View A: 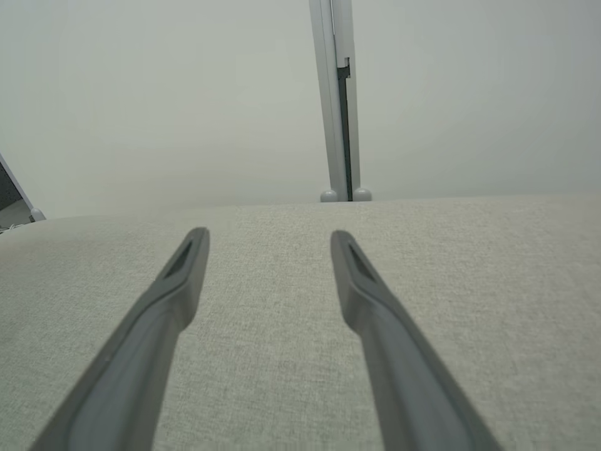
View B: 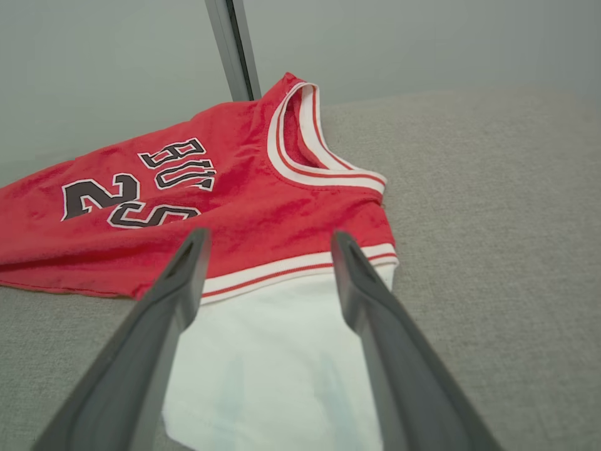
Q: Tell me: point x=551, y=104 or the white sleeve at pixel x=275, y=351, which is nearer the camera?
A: the white sleeve at pixel x=275, y=351
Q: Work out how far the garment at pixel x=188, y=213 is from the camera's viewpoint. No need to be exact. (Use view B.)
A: 23 cm
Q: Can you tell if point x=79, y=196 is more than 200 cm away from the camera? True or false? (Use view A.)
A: false
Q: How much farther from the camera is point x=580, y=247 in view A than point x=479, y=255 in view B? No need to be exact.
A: 6 cm
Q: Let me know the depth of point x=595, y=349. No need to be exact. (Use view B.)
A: 16 cm
